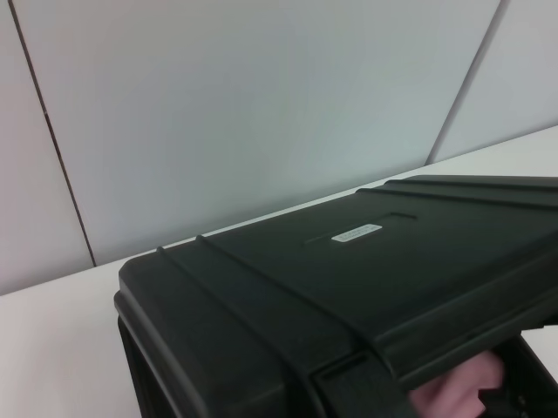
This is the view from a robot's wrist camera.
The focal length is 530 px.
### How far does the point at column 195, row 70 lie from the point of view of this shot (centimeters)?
41 cm, roughly.

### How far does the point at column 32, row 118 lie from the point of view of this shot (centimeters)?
37 cm, roughly.

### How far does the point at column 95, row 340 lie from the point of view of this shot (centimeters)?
46 cm, roughly.

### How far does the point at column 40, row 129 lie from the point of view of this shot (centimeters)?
38 cm, roughly.

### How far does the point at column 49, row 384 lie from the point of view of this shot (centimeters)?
43 cm, roughly.

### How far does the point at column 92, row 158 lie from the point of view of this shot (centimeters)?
42 cm, roughly.

